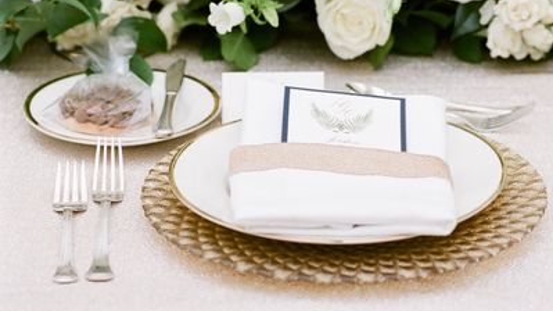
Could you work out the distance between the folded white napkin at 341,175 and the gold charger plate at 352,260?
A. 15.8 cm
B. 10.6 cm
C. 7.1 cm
C. 7.1 cm
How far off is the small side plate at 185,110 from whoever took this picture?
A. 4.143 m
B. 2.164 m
B. 2.164 m
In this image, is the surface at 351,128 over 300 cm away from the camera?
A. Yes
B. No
B. No
